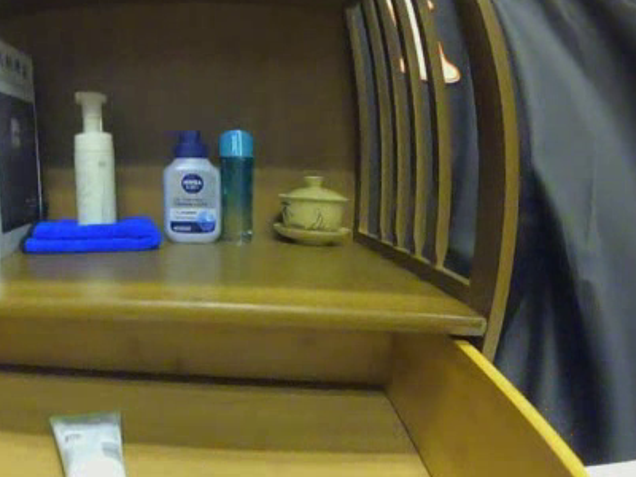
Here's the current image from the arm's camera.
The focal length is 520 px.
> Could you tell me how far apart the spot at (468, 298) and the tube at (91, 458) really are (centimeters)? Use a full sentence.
The distance of the spot at (468, 298) from the tube at (91, 458) is about 29.8 cm.
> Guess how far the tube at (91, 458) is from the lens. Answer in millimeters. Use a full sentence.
The tube at (91, 458) appears at a camera distance of 285 mm.
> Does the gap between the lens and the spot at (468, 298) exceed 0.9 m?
No
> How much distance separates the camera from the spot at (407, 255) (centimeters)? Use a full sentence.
The camera is separated from the spot at (407, 255) by 50.3 cm.
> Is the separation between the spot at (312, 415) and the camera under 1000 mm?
Yes
